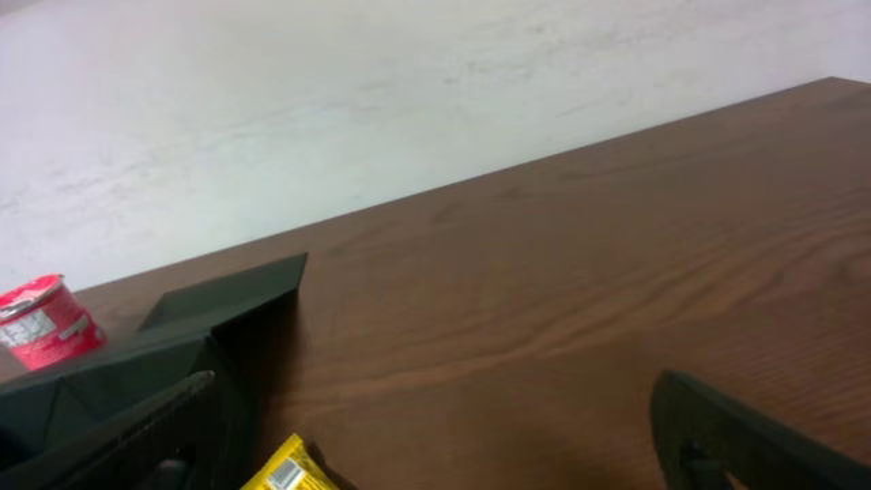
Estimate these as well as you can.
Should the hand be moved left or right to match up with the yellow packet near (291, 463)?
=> left
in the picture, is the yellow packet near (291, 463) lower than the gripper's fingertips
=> yes
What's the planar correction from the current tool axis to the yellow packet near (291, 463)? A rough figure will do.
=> 0.09 m left, then 0.17 m down
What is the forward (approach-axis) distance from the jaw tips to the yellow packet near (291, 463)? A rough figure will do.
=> approximately 0.12 m
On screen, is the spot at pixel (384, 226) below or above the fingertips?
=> above
